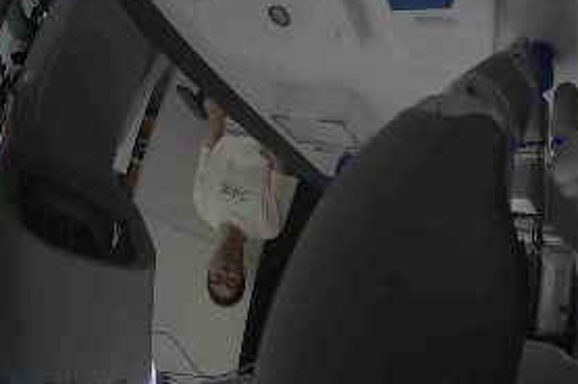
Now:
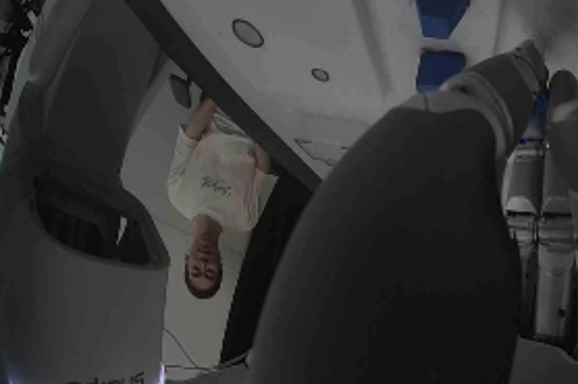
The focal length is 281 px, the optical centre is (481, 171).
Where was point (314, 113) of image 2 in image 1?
[292, 82]
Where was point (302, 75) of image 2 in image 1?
[261, 21]
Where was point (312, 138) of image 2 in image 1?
[291, 112]
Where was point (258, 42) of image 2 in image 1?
out of view
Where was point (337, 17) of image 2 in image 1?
out of view
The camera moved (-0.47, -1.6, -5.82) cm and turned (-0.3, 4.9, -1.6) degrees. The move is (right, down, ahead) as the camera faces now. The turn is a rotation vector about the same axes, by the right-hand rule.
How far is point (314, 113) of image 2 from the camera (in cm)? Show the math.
Match in image 1: (292, 82)
Lens distortion: too large to triangulate
Estimated depth ≈ 22.1 cm
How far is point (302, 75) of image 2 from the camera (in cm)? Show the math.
Match in image 1: (261, 21)
Lens distortion: too large to triangulate
Estimated depth ≈ 16.0 cm
